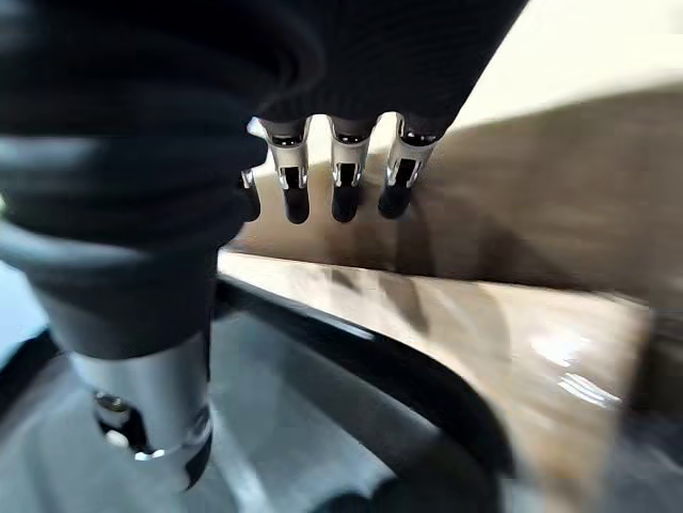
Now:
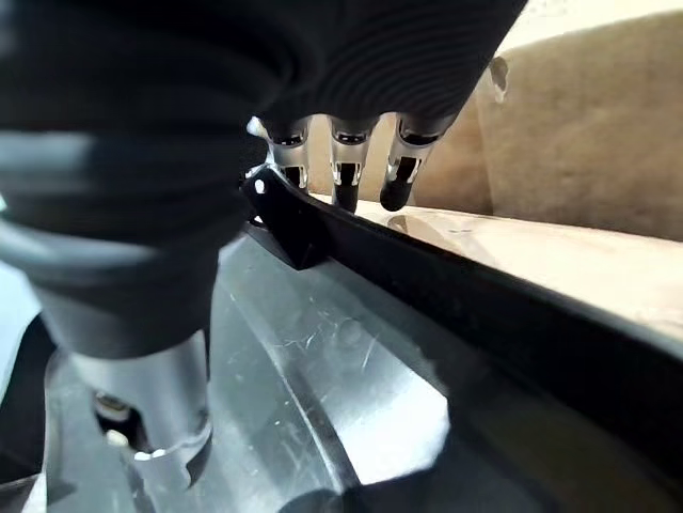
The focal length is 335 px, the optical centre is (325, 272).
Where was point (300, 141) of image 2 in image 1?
on the gripper
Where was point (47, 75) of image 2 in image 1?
on the gripper
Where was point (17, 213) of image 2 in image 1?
on the gripper
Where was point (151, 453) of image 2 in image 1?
on the gripper
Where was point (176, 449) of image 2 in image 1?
on the gripper
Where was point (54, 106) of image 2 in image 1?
on the gripper
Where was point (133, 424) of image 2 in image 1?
on the gripper
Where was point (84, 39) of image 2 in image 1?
on the gripper
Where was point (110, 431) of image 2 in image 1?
on the gripper
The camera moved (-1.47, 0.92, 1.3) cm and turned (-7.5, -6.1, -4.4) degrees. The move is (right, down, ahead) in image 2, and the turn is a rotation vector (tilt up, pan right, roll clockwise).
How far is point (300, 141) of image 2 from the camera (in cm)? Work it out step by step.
Same point in image 1: it moves with the camera, so can't triangulate
Depth by eye ~ 14.4 cm
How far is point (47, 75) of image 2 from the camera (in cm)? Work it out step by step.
Same point in image 1: it moves with the camera, so can't triangulate
Depth by eye ~ 3.5 cm
